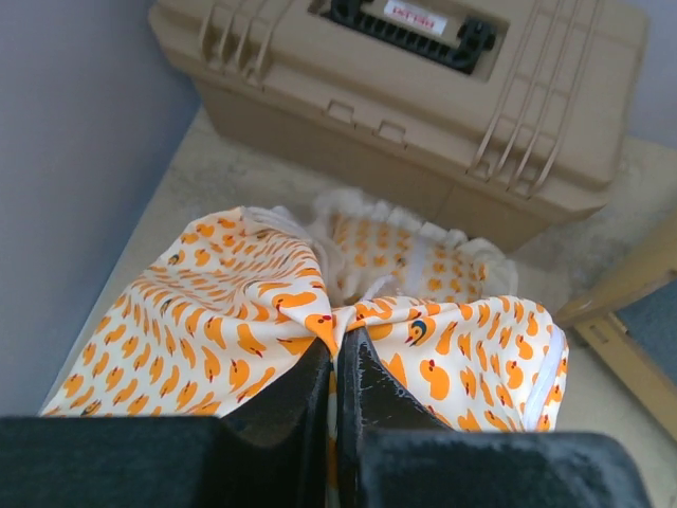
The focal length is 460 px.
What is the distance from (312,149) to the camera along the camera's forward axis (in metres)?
0.526

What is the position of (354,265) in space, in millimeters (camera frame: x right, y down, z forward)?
(18, 12, 488)

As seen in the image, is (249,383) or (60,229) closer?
(249,383)

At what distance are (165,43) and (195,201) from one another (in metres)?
0.195

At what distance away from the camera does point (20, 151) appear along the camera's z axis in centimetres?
39.0

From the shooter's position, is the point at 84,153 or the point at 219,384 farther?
the point at 84,153

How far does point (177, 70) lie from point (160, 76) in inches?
1.26

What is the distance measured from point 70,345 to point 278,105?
0.346 meters

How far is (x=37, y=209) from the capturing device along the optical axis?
0.424 m

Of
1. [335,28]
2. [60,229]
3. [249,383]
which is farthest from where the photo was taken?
[60,229]

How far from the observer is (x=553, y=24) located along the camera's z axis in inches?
15.90

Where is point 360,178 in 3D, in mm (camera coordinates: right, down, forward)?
(26, -89, 539)

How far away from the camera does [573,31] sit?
0.404 m

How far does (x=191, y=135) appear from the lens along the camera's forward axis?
60.0 cm

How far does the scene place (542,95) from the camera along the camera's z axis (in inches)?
14.82

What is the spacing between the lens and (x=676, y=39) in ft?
1.612

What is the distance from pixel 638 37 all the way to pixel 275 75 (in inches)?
13.43

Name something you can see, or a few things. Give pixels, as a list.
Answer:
- bunched cushion (232, 318)
